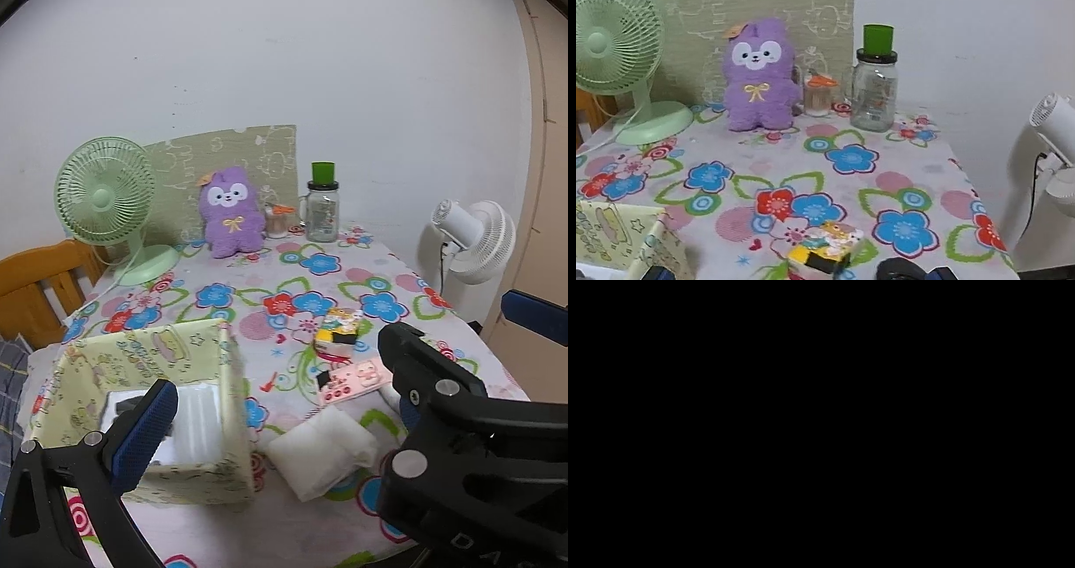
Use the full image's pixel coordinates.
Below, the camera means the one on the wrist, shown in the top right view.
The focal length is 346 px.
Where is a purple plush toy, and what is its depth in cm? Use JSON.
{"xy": [758, 75], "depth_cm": 59.4}
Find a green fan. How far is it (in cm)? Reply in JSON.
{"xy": [609, 47], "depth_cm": 45.6}
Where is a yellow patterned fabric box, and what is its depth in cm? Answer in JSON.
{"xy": [601, 226], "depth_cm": 30.0}
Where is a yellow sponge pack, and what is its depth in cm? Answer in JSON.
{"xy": [824, 251], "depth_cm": 34.3}
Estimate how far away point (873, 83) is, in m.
0.568
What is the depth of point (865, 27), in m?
0.535
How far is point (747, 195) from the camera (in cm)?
46.2
